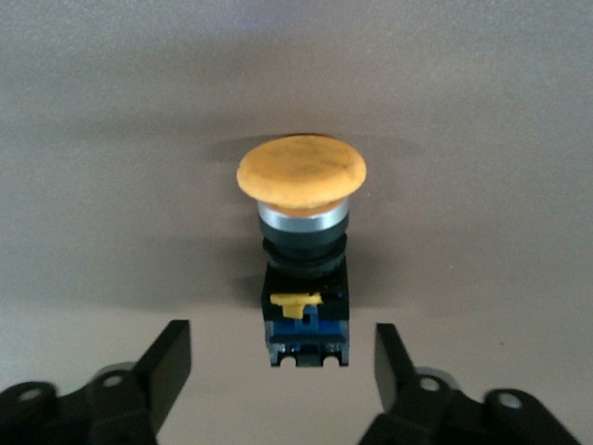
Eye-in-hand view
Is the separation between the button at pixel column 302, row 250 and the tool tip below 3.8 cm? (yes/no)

No.

